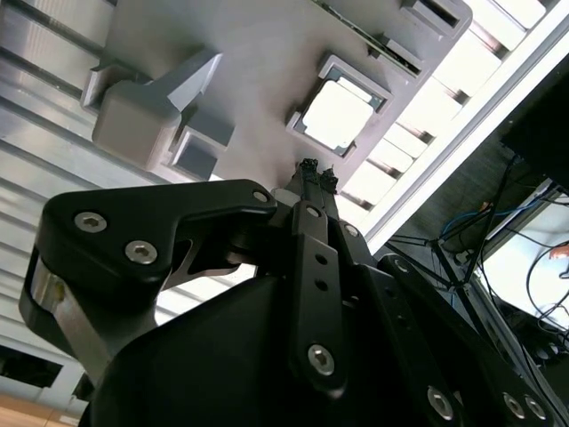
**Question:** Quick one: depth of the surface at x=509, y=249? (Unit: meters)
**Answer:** ~1.251 m.

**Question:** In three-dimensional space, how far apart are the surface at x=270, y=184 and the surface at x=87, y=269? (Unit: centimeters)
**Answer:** ~25.0 cm.

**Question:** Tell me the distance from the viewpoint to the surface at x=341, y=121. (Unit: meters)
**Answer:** ~0.268 m.

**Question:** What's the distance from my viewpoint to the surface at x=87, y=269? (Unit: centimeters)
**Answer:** ~7.0 cm.

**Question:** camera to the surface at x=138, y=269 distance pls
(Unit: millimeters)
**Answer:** ~70 mm.

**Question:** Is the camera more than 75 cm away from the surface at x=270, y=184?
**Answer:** No.

